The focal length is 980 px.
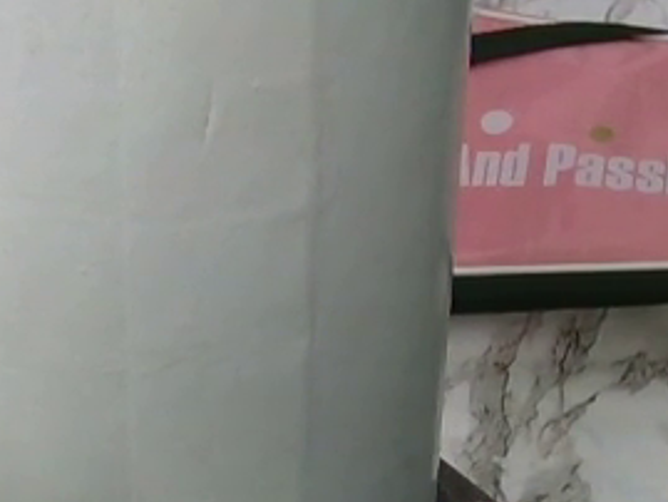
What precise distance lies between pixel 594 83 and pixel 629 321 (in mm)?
95

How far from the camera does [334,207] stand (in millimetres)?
84

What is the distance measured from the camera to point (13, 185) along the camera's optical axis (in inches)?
3.11

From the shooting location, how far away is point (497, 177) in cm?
38.0

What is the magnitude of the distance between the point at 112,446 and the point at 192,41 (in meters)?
0.03

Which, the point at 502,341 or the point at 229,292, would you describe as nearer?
the point at 229,292

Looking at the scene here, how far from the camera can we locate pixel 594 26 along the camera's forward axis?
0.42 m

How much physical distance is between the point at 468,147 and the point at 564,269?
0.215 feet

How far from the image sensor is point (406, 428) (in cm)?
9.6

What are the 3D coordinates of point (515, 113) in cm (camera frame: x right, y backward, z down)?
(6.9, -39.4, -5.2)

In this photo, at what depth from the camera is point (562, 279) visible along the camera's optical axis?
0.35 m

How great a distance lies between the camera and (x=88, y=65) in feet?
0.25

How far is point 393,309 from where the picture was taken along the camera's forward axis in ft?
0.30

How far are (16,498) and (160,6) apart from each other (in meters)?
0.04

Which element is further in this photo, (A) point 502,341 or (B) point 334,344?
(A) point 502,341

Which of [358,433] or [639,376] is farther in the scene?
[639,376]

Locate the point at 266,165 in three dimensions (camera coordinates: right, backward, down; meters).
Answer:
(-0.006, -0.080, -0.007)

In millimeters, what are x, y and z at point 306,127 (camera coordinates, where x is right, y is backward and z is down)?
(-2, -81, -10)

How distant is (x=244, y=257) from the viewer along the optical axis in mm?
81

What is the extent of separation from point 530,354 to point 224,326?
330 millimetres

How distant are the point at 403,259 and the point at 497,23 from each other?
1.197 feet
